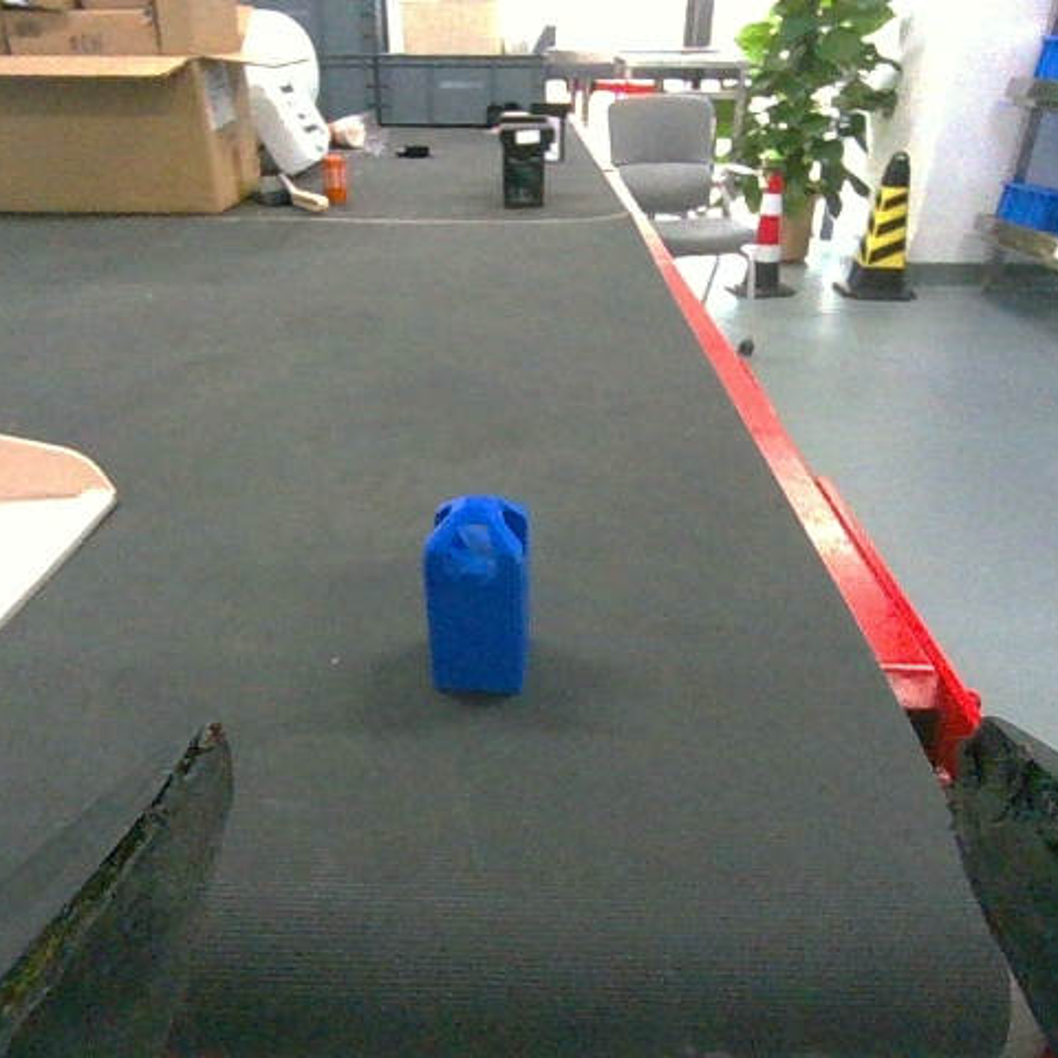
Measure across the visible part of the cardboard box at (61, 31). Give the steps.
Physical size ≈ 25.8 cm
Endpoints: (7, 31), (157, 31)
Size in the image = 157 - 7 = 150 px
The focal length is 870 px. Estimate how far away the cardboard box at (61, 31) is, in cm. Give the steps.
Depth = focal length * physical size / size in the image = 870 * 25.8 / 150 = 149.6 cm
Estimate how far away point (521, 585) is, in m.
0.401
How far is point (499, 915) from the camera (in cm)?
33.5
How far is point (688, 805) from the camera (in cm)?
37.4
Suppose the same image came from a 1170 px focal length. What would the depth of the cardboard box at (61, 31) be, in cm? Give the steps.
Depth = focal length * physical size / size in the image = 1170 * 25.8 / 150 = 201.2 cm
